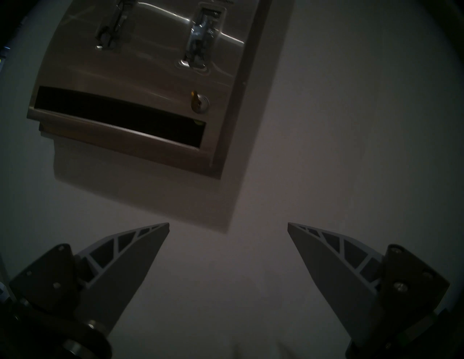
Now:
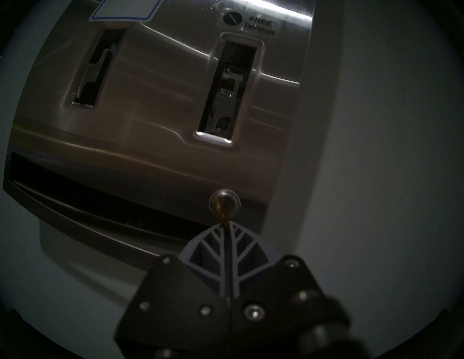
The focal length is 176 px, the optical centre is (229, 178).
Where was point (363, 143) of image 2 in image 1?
[337, 84]
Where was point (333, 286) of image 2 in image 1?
[312, 216]
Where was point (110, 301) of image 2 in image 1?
[113, 218]
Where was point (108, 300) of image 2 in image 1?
[112, 217]
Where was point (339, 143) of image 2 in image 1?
[313, 83]
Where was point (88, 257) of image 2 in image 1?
[97, 177]
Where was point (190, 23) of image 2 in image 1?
out of view
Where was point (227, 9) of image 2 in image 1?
out of view
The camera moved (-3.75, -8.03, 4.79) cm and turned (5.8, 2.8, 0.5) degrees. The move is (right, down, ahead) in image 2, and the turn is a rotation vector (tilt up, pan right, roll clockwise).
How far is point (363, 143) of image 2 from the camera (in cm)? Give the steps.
Same point in image 1: (337, 84)
Lens distortion: too large to triangulate
Depth by eye ≈ 25.2 cm
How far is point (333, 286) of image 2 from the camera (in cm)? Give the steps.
Same point in image 1: (312, 216)
Lens distortion: too large to triangulate
Depth by eye ≈ 25.7 cm
